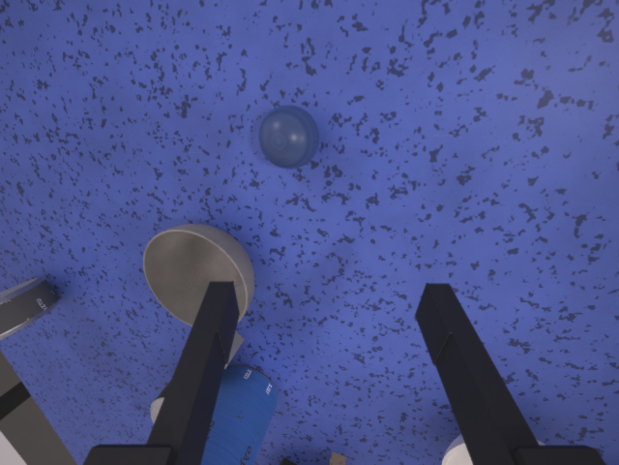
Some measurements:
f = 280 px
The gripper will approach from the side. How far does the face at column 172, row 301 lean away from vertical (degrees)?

7

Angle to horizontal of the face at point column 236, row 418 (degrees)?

90

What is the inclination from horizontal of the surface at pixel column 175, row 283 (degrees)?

67

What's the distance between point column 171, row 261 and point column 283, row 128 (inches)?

6

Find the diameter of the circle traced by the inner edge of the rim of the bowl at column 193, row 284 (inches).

3

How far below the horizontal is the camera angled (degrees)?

62

